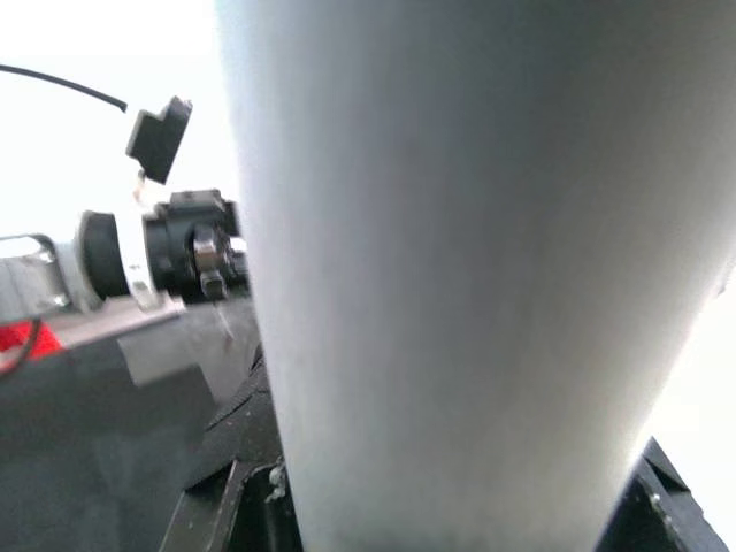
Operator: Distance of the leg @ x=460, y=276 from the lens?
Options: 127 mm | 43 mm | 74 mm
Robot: 43 mm
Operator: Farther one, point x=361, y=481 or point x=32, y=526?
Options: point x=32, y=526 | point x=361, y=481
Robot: point x=32, y=526
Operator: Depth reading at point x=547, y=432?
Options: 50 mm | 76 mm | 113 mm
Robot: 50 mm
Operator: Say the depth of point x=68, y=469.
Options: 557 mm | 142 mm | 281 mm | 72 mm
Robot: 281 mm
